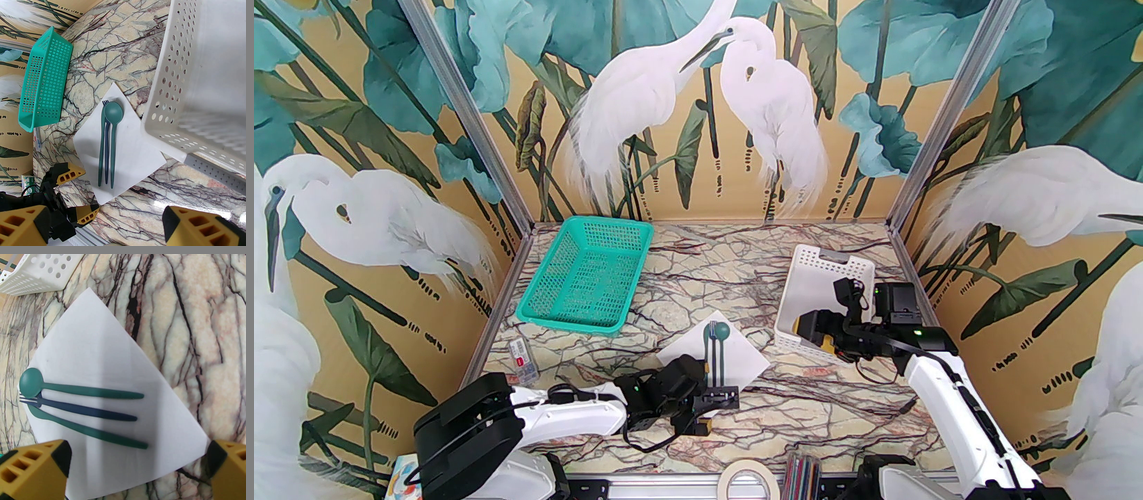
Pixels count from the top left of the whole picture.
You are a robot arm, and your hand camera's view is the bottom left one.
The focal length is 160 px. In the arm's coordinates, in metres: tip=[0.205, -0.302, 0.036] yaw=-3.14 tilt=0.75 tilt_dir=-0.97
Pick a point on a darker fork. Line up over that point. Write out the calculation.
Darker fork: at (79, 409)
Spot straight below the gripper: (148, 435)
Offset right in the image ~ -0.067 m
Offset up in the image ~ 0.016 m
Image right, in the arm's axes = (cos(yaw), sin(yaw)) = (cos(-3.14), sin(-3.14)) = (-1.000, -0.002)
Image up, in the arm's axes = (-sin(yaw), cos(yaw)) = (0.002, -1.000)
Move = offset right * image right + offset up * image up = -0.067 * (-1.000, -0.002) + 0.016 * (0.002, -1.000) = (0.067, -0.016) m
Target = tip + move = (0.205, -0.302) + (0.067, -0.016) = (0.272, -0.318) m
Distance to move = sqrt(0.067**2 + (-0.016)**2) = 0.069 m
Lined up to begin with (within 0.02 m)? 0.069 >= 0.02, so no
